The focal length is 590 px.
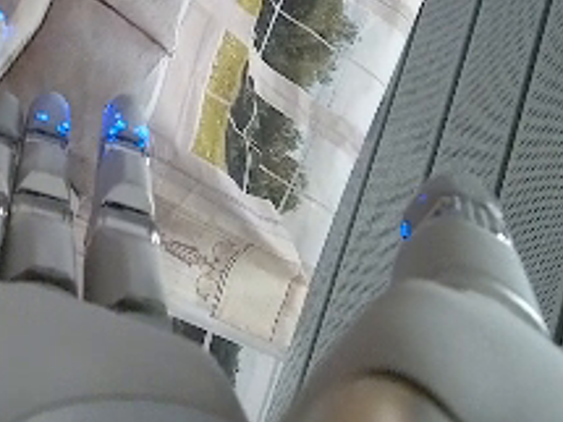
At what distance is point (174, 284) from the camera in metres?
0.741

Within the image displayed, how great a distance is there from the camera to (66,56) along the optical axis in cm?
54.4

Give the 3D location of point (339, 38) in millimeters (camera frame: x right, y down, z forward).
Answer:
(74, -233, 895)

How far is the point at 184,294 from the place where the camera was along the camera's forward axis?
0.755 metres

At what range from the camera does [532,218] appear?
1.549 meters

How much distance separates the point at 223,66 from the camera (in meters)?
0.700

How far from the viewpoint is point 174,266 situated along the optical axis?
740mm

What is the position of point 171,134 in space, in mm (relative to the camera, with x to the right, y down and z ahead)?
(-121, -76, 634)

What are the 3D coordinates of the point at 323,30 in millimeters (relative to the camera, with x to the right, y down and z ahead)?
(52, -242, 880)

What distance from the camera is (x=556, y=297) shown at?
1.451m

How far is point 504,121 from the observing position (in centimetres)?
168.6

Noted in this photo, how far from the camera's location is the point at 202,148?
668 mm

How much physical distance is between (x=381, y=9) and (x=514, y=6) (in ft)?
3.344
